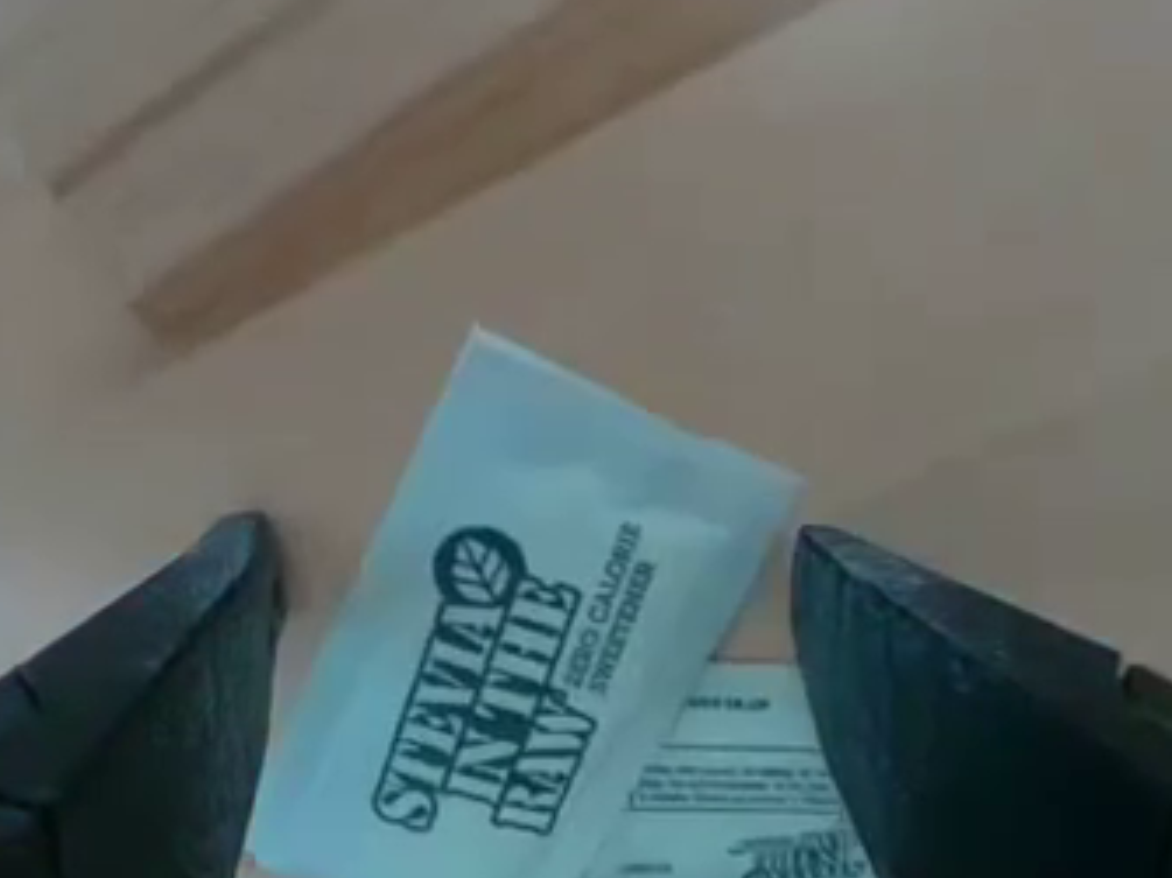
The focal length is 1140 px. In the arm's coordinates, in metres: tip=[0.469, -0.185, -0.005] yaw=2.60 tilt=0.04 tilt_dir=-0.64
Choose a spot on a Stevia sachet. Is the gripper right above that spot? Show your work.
Stevia sachet: pixel (523, 641)
Where the gripper would land: (556, 565)
Error right in the picture ≈ -0.003 m
Error up in the picture ≈ -0.009 m
Picture right, in the arm's axes = (cos(yaw), sin(yaw)) = (cos(2.60), sin(2.60)) = (-0.857, 0.516)
Picture up, in the arm's axes = (-sin(yaw), cos(yaw)) = (-0.516, -0.857)
Move = error right × picture right + error up × picture up = -0.003 × (-0.857, 0.516) + (-0.009) × (-0.516, -0.857) = (0.007, 0.006) m
Goal = tip + move = (0.469, -0.185) + (0.007, 0.006) = (0.476, -0.179) m
Length of the move = √(0.007² + 0.006²) = 0.009 m
Lined up (within 0.02 m)? 0.009 < 0.02, so yes
